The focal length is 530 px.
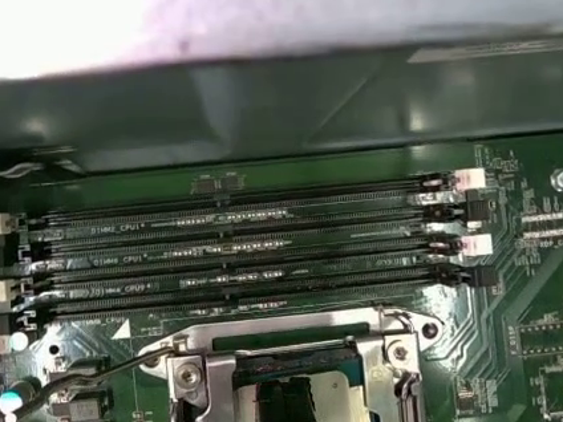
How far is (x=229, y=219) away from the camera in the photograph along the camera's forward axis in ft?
0.576

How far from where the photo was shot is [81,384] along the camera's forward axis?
0.554 feet

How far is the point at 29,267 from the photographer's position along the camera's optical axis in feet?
0.531

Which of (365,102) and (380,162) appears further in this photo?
(380,162)

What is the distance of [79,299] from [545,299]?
6.24 inches

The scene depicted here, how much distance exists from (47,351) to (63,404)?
1.8 centimetres

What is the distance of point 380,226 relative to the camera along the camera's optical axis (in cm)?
17.9

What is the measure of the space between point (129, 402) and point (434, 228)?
0.117 meters

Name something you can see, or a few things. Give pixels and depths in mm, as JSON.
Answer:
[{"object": "socket", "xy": [187, 377], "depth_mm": 171}, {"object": "cpu", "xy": [325, 368], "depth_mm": 175}]

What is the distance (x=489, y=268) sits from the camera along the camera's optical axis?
167 millimetres

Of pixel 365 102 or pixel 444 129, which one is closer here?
pixel 365 102

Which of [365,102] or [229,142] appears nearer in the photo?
[365,102]

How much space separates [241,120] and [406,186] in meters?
0.084

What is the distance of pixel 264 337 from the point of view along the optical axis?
0.177 metres

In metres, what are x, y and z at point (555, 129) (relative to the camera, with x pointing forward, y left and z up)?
(0.182, -0.092, 0.028)

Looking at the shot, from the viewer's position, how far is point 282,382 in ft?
0.508

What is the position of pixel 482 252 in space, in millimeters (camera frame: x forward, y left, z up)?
(166, -62, -13)

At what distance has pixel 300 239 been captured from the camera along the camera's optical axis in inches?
6.99
